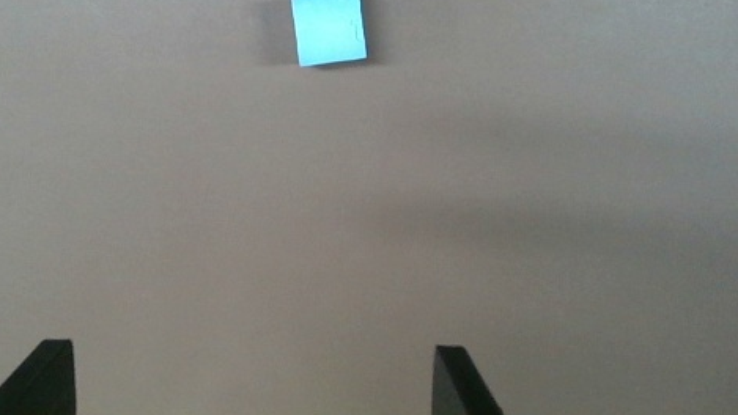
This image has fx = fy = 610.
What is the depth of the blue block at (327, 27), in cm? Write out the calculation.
True span ≈ 5.7 cm
Opposite edges: (296, 31), (362, 23)
Apparent span = sqrt((362 - 296)^2 + (31 - 23)^2) = 66 px
Distance = focal length * true span / apparent span = 610 * 5.7 / 66 = 52.7 cm
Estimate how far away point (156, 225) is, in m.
0.632
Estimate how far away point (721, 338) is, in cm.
61.8
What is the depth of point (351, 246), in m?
0.625
